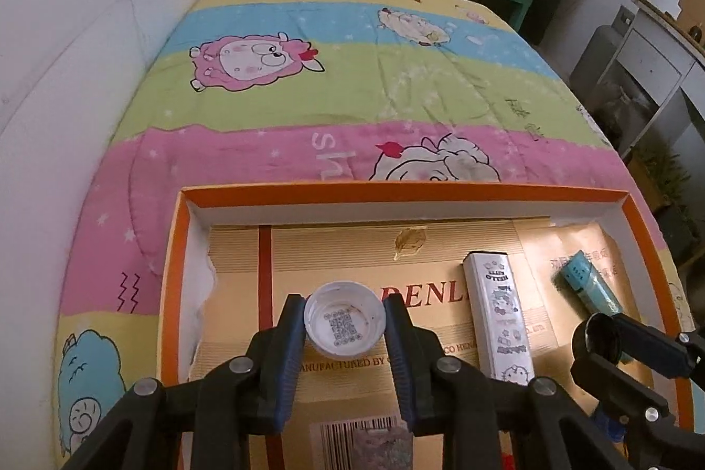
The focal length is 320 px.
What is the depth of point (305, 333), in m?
0.110
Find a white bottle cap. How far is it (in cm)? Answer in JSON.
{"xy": [345, 318], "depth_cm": 12.4}
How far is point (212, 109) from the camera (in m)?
0.210
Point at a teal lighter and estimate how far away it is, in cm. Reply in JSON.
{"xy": [591, 281], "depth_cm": 15.2}
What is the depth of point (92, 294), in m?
0.129
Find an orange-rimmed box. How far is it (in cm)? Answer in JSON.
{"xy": [403, 190], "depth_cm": 15.1}
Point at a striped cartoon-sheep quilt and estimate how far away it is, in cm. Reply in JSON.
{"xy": [350, 90], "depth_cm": 23.7}
